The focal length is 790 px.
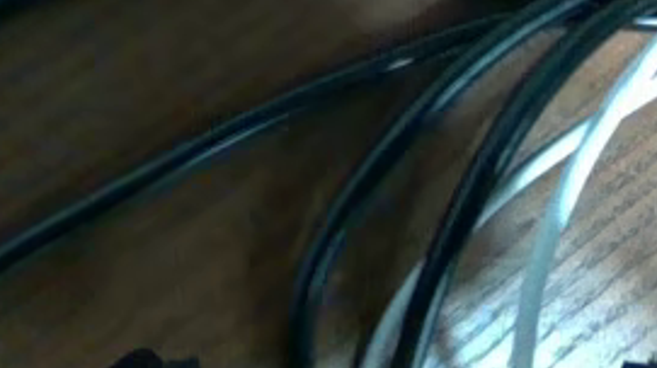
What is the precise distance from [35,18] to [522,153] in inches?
2.72

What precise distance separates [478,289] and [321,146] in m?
0.03

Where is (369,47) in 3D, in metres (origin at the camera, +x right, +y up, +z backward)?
(0.006, 0.019, -0.109)

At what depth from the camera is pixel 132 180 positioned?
0.11 m

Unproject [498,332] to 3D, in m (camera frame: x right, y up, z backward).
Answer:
(0.026, -0.022, -0.119)

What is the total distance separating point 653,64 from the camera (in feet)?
0.32

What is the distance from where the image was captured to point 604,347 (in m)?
0.12

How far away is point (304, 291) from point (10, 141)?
4.3 cm

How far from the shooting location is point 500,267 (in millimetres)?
117

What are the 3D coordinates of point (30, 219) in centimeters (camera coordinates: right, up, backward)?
(-3.8, -0.4, -10.6)

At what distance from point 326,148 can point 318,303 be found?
2.2 cm

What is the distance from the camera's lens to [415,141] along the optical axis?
10.9 cm

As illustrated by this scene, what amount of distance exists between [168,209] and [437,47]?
0.140 ft

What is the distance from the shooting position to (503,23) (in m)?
0.11

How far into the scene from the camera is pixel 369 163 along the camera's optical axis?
0.355ft

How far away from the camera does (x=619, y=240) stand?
12.0cm

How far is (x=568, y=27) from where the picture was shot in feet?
0.36
